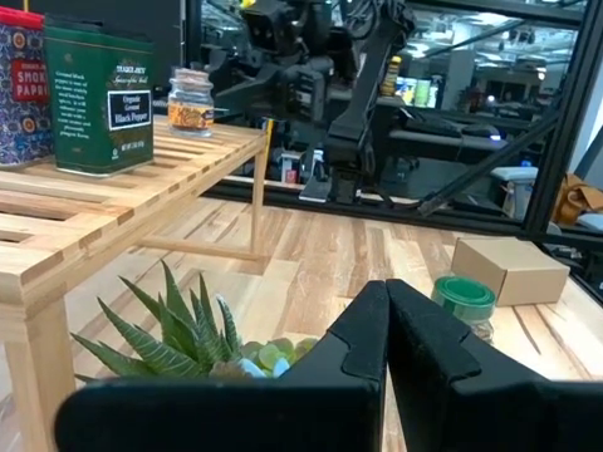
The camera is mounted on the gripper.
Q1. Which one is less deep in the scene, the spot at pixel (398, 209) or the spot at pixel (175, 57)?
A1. the spot at pixel (398, 209)

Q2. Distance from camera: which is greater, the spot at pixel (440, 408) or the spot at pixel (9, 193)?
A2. the spot at pixel (9, 193)

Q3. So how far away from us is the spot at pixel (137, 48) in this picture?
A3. 247 millimeters

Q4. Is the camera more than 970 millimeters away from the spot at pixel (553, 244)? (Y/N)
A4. N

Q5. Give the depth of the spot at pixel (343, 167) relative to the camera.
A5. 740 millimeters

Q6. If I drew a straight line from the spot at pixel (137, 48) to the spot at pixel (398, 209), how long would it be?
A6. 590 millimeters

